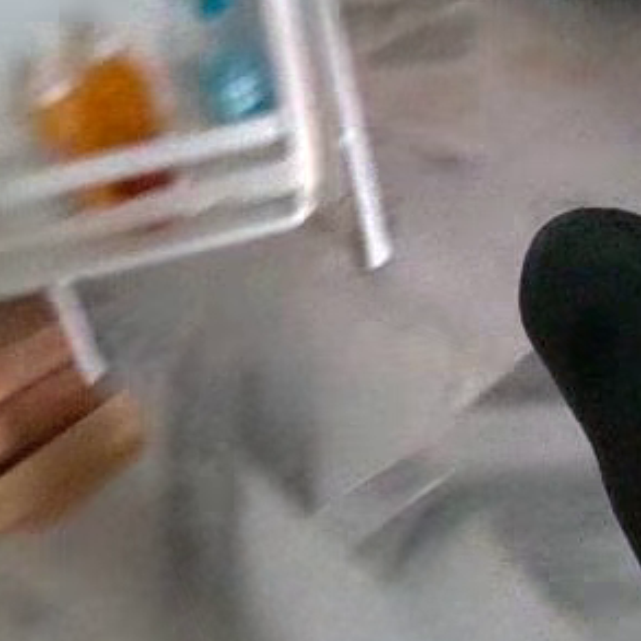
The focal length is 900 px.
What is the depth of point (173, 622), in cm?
88.1
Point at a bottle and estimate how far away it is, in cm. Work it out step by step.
Location: (235, 82)
Opposite edges: (199, 60), (252, 46)
Apparent span = √((252 - 199)² + (60 - 46)²) = 55 px
Physical span ≈ 4.9 cm
Depth = focal length · physical span / apparent span = 900 · 4.9 / 55 = 80.2 cm
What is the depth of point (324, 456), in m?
0.984
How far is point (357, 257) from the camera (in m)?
1.213
